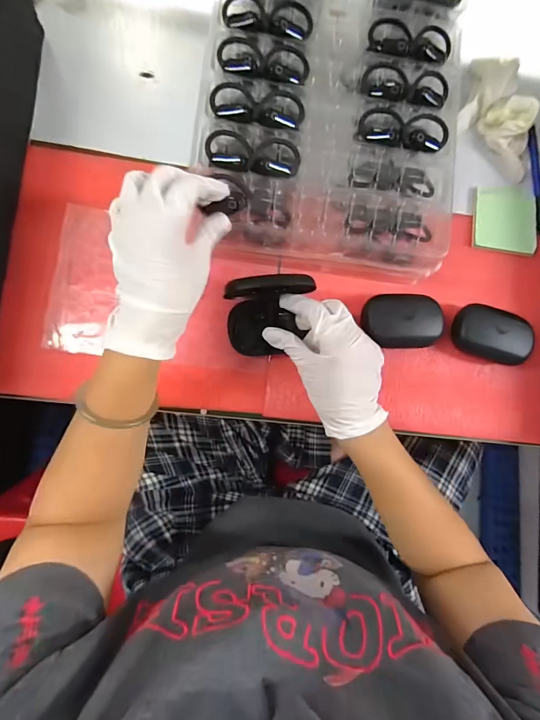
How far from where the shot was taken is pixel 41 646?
0.244m

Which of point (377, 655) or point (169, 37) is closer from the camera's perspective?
point (377, 655)

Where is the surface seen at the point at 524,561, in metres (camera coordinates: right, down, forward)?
(0.738, 0.579, 1.057)

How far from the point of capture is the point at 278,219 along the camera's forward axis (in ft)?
1.210

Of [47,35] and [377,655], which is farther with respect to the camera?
[47,35]

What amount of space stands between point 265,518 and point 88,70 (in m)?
0.572

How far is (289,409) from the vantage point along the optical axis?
15.86 inches

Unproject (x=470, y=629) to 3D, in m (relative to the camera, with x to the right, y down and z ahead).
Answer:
(0.168, 0.224, 0.311)

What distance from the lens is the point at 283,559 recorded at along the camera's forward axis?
1.179 feet

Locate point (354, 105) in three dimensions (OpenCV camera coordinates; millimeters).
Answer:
(87, -258, 363)

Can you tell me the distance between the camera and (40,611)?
0.260m

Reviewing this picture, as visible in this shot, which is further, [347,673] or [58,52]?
[58,52]

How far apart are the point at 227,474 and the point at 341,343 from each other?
0.327 metres

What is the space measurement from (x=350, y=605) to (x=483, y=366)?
0.283 m

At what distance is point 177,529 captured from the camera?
52.7 centimetres

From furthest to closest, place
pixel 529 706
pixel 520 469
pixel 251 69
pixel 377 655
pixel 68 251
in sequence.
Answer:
1. pixel 520 469
2. pixel 68 251
3. pixel 251 69
4. pixel 377 655
5. pixel 529 706

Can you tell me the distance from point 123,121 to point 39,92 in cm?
8.8

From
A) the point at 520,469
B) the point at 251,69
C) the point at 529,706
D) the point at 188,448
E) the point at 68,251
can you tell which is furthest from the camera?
the point at 520,469

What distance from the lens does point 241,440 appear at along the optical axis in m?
0.605

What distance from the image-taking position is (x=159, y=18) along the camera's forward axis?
43.7cm

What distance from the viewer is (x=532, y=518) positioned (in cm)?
103.9

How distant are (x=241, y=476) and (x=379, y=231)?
0.395 metres
